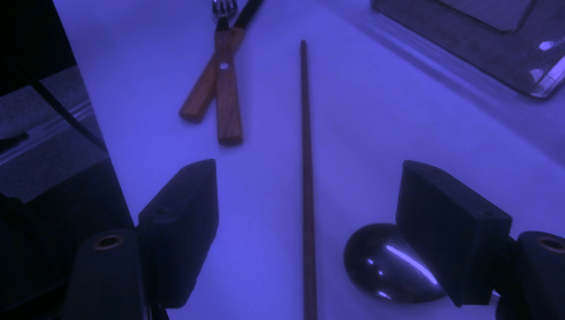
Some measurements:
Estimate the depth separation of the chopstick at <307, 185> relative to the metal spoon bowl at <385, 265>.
About 2.9 cm further away.
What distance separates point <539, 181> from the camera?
It's 16.1 cm away.
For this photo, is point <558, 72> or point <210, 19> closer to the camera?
That would be point <558, 72>.
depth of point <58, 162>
Estimated at 108.9 cm.
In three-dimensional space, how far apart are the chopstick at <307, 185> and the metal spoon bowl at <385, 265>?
Around 6.0 cm.
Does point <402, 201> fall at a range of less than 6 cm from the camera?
No
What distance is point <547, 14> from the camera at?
Depth: 15.1 cm.
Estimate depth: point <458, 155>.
Around 17.6 cm.
